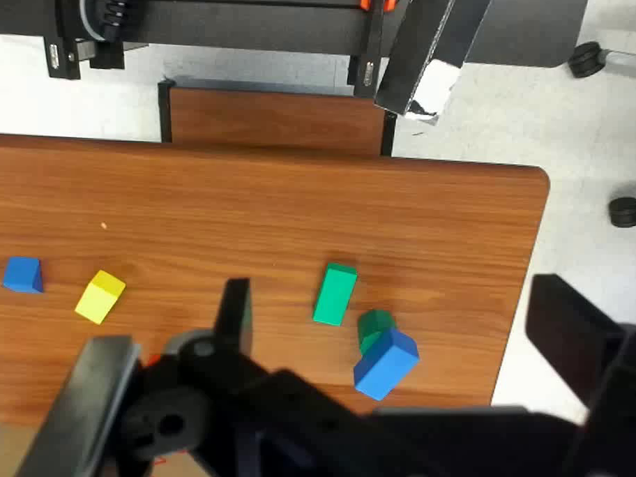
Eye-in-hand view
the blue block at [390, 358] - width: 4 cm
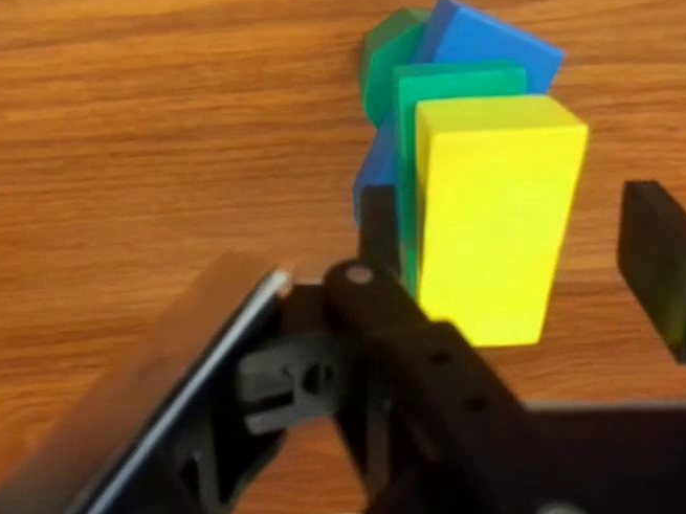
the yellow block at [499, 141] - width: 3 cm
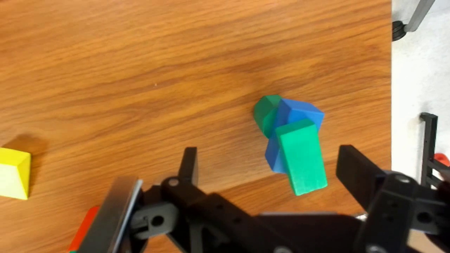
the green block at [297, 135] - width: 3 cm
